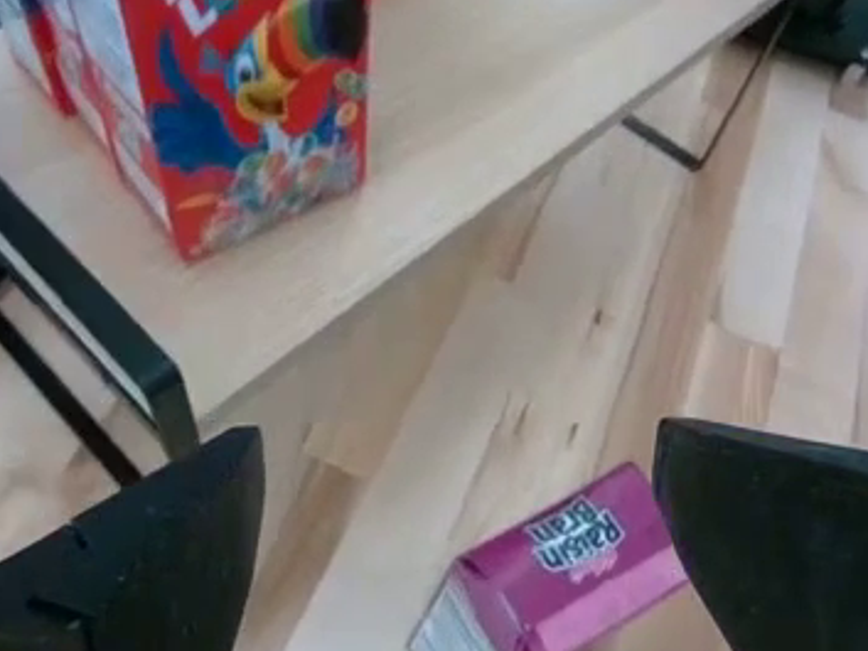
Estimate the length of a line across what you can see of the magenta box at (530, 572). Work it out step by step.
True size ~ 4.0 cm
Edge pixels: (504, 530), (578, 646)
Apparent size = sqrt((578 - 504)**2 + (646 - 530)**2) = 138 px
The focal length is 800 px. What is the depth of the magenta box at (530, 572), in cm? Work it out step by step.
Depth = focal length * true size / apparent size = 800 * 4.0 / 138 = 23.2 cm
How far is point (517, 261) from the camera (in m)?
0.479
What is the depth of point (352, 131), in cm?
26.7
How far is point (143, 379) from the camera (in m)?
0.207
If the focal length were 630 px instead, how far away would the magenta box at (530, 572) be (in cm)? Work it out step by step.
Depth = focal length * true size / apparent size = 630 * 4.0 / 138 = 18.3 cm
